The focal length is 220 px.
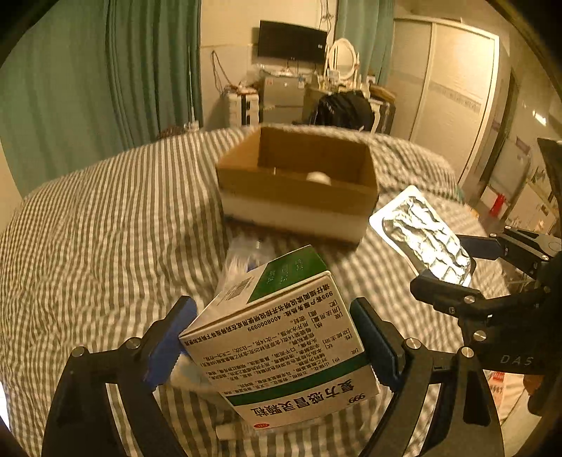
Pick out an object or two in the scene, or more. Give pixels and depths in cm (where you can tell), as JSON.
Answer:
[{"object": "green-and-white medicine box", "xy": [278, 338], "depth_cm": 7.9}, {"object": "grey-and-white striped bedcover", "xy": [105, 246], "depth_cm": 34.0}, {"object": "open cardboard box", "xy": [299, 176]}, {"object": "blister pack", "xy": [425, 239], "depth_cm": 32.5}, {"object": "TV", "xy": [292, 42]}, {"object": "wardrobe", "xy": [453, 88]}]

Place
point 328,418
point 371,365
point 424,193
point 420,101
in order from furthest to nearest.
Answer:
1. point 420,101
2. point 424,193
3. point 328,418
4. point 371,365

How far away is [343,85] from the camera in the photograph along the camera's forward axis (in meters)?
1.803

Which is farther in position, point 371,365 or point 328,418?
point 328,418

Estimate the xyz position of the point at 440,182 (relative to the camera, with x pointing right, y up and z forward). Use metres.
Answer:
(0.504, 0.171, 0.485)

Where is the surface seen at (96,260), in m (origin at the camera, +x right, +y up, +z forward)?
(-0.342, -0.039, 0.318)

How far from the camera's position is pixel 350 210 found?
0.863 ft

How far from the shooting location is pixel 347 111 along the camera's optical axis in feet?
3.764

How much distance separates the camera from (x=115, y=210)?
0.403 meters

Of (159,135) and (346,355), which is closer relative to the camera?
(346,355)

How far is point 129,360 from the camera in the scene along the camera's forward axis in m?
0.058

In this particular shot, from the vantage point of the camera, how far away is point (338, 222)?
0.928 feet

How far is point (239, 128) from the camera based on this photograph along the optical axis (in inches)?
24.47

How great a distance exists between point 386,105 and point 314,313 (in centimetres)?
270.9

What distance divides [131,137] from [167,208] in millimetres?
2113

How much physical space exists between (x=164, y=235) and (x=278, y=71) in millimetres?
2095

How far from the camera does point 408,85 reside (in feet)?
5.550

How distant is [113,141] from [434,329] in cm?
246.0
